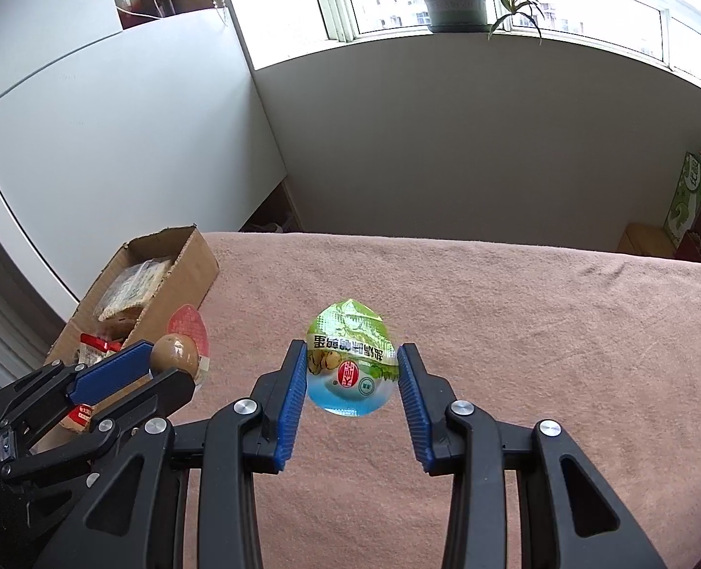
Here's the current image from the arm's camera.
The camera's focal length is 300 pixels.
Input: Based on this photo, what's the distance between the spot at x=489, y=404 and the spot at x=261, y=256, in centimeters?
Output: 27.6
Input: Checking: how far is the spot at x=229, y=412 from the spot at x=408, y=442, in centimeters?
Output: 13.8
Input: which of the spot at x=229, y=412 and the spot at x=408, y=442 does the camera see from farther away
Output: spot at x=408, y=442
Input: I need to know if the spot at x=489, y=404 is closer than 7 centimeters to the camera. Write 1 for yes and 0 for no.
Output: 0
Input: How far is the spot at x=401, y=57 from where the picture was taken, in centimeters?
Output: 48.6
